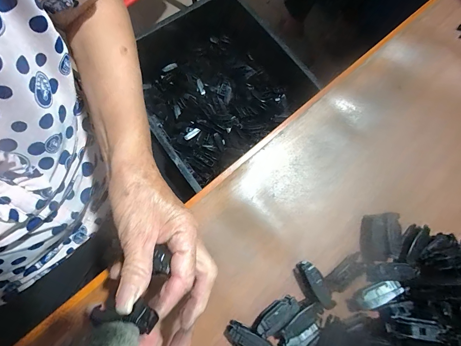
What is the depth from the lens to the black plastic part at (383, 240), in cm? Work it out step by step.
Edges: (381, 213), (381, 261)
Actual size parallel to the image plane ≈ 5.5 cm
Size in the image = 261 − 213 = 48 px
Focal length ≈ 270 px
Distance from the camera = focal length × actual size ÷ size in the image = 270 × 5.5 ÷ 48 = 30.9 cm
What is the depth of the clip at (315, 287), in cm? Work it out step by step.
Edges: (300, 261), (332, 307)
Actual size parallel to the image plane ≈ 5.9 cm
Size in the image = √((332 − 300)² + (307 − 261)²) = 56 px
Distance from the camera = focal length × actual size ÷ size in the image = 270 × 5.9 ÷ 56 = 28.4 cm
